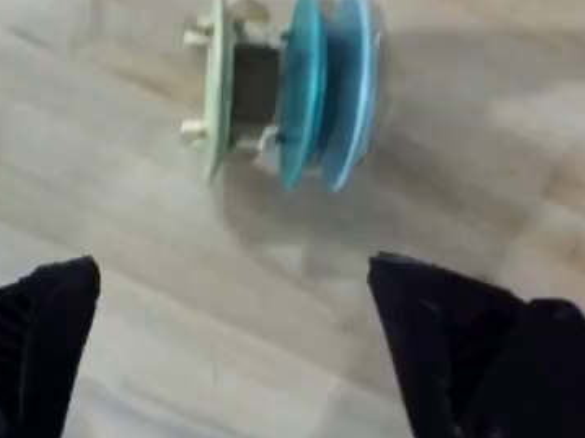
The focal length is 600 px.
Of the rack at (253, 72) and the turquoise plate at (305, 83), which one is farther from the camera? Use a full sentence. Depth comparison of the turquoise plate at (305, 83) and the rack at (253, 72): the farther is the rack.
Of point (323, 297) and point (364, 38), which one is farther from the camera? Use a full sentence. Depth comparison of point (364, 38) and point (323, 297): the farther is point (323, 297).
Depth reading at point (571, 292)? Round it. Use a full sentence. Along the camera's viewing axis, point (571, 292) is 44 cm out.
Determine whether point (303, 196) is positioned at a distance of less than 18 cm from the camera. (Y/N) N
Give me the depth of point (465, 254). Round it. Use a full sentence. The camera sees point (465, 254) at a depth of 43 cm.
